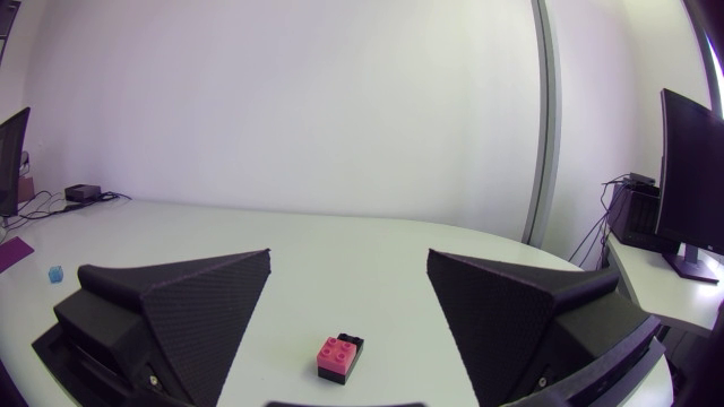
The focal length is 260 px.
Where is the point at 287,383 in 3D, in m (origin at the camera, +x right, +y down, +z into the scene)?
(-0.068, 0.204, 0.209)

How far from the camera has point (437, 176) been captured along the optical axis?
79.3 centimetres

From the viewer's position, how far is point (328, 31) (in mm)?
681

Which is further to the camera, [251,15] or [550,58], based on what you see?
[251,15]

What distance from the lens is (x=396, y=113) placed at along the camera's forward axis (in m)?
0.747

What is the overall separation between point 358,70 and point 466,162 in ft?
1.478

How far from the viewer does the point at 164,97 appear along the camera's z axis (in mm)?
705

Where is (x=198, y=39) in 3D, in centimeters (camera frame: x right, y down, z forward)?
(-53.6, -52.7, 66.3)

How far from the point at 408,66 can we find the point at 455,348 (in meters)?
0.736

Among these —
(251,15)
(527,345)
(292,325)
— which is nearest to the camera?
(527,345)

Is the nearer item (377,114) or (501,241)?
(501,241)

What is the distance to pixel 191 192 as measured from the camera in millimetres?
787

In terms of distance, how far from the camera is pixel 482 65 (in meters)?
0.709

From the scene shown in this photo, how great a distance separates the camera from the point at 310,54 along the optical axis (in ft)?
2.292

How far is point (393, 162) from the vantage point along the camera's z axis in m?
0.780

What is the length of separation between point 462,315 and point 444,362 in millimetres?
242

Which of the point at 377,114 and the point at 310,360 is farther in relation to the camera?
the point at 377,114

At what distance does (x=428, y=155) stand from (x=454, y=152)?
0.296ft

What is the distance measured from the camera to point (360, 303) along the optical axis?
0.369 metres

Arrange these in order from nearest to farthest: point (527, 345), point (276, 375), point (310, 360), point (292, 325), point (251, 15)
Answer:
point (527, 345) < point (276, 375) < point (310, 360) < point (292, 325) < point (251, 15)

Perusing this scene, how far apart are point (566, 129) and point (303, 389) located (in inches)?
45.55

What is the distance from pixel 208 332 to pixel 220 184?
0.829 m

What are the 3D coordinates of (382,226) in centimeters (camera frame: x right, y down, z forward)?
(8.5, 10.2, 71.8)
